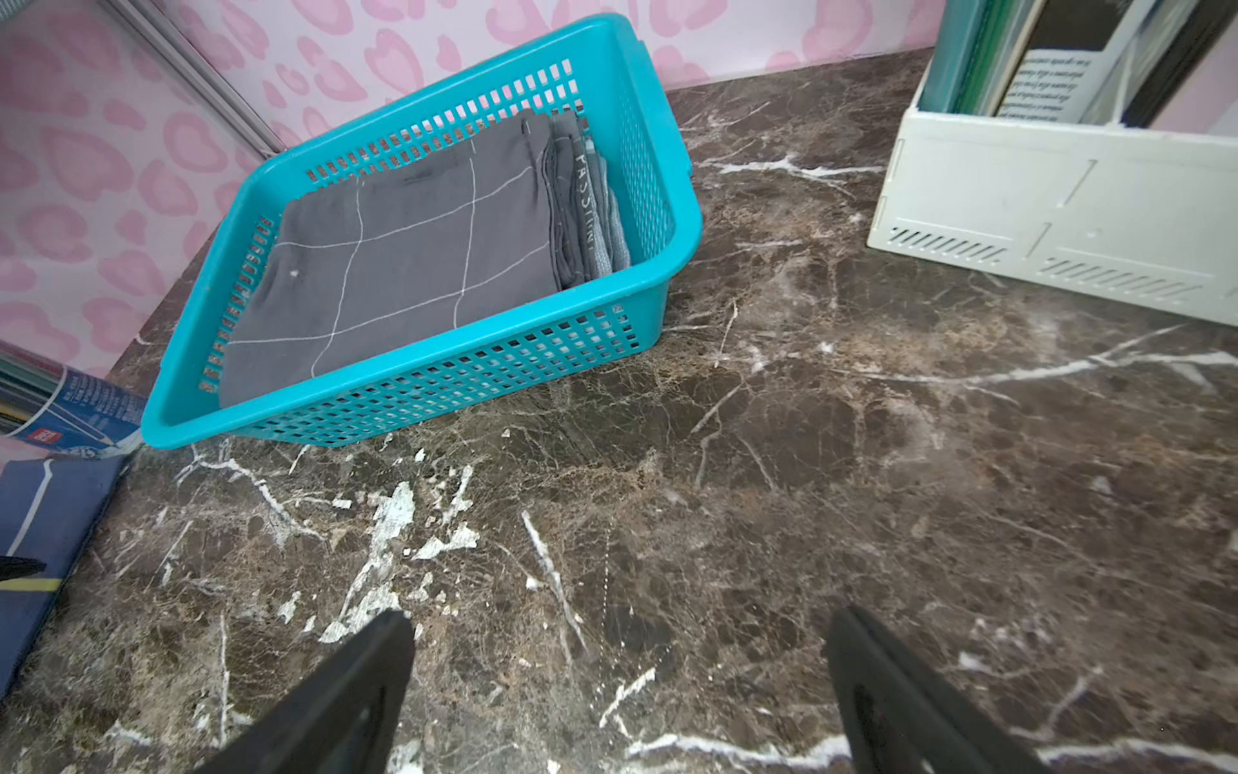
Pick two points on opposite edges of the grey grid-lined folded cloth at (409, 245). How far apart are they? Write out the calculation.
Physical size ≈ 27.9 cm
Edge pixels: (249, 301), (606, 177)
Size in pixels = √((606 − 249)² + (301 − 177)²) = 378 px
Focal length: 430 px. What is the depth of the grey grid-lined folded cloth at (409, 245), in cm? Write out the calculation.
Distance = focal length × physical size / size in pixels = 430 × 27.9 / 378 = 31.7 cm
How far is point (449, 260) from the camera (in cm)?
30.0
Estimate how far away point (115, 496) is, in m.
0.406
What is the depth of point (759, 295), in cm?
31.0
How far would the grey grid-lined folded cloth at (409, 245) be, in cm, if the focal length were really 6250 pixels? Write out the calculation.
Distance = focal length × physical size / size in pixels = 6250 × 27.9 / 378 = 461.3 cm
